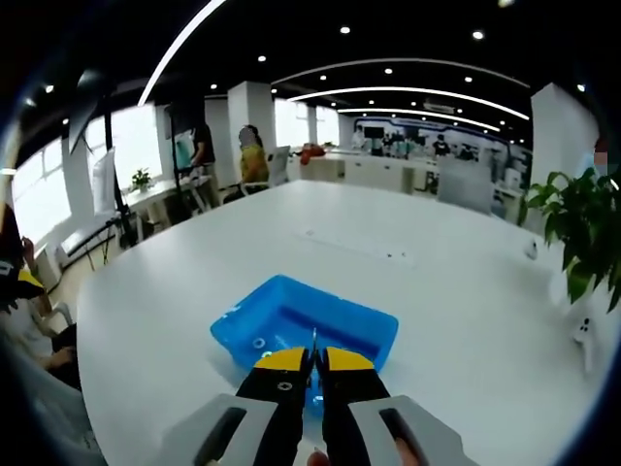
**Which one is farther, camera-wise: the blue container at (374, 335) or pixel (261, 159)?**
pixel (261, 159)

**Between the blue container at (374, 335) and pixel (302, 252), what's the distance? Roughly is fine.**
25 centimeters

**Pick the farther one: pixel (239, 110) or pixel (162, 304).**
pixel (239, 110)

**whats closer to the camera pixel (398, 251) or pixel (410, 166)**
pixel (398, 251)

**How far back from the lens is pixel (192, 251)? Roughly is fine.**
44 centimeters

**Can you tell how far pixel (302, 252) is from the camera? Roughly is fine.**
42 centimeters

